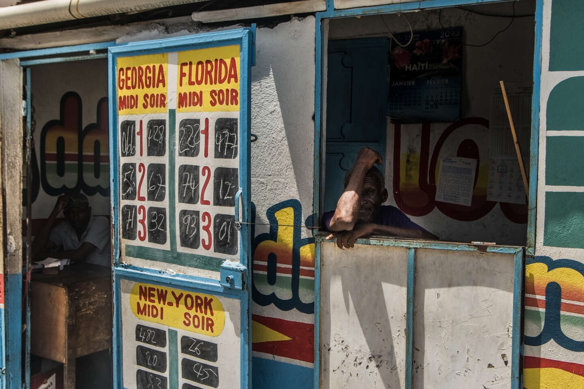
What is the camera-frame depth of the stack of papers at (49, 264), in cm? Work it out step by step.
Edge pixels: (35, 262), (69, 264)
True size parallel to the image plane ≈ 28.6 cm
Apparent size = √((69 - 35)² + (264 - 262)²) = 34 px
Focal length ≈ 510 px
Distance = focal length · true size / apparent size = 510 · 28.6 / 34 = 429.0 cm
